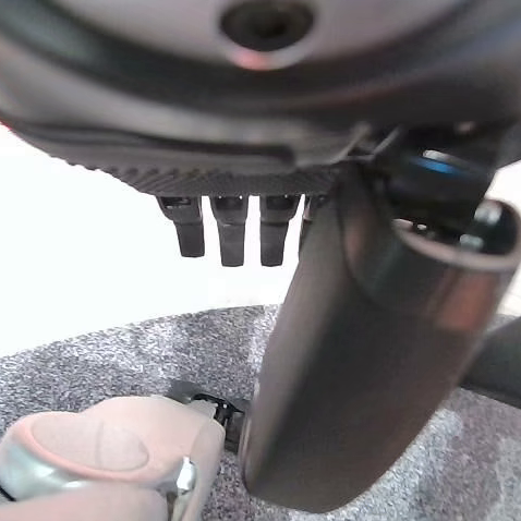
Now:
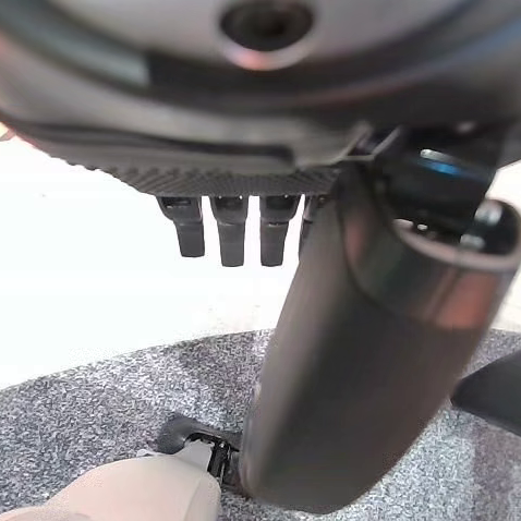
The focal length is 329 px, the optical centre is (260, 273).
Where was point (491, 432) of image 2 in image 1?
[479, 406]
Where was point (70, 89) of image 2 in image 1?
on the gripper
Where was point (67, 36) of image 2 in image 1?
on the gripper
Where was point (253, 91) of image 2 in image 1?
on the gripper
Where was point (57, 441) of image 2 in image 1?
[69, 401]
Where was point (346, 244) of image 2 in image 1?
on the gripper
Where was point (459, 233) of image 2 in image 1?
on the gripper
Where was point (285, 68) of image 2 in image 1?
on the gripper
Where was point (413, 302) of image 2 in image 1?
on the gripper
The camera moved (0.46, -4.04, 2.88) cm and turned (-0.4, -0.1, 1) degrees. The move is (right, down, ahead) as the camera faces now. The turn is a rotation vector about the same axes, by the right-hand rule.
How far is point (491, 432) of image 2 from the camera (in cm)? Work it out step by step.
In image 1: (479, 406)
Lens distortion: small
With the camera's turn undone = (479, 406) rotated by (0.4, 0.1, -1) degrees = (481, 400)
Parallax in y = 400 - 432 = -32 px
Pixels from centre = 400 - 273 = 127 px
Depth = (focal length * move down - pixels from centre * move ahead) / parallax = (329 * (-4.04) - 127 * 2.88) / (-32) = (-1329.16 - 365.76) / (-32) = -1694.92 / (-32) = 53.0 cm
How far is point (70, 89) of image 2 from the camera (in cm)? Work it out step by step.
In image 1: it moves with the camera, so can't triangulate
Estimated depth ~ 4.9 cm
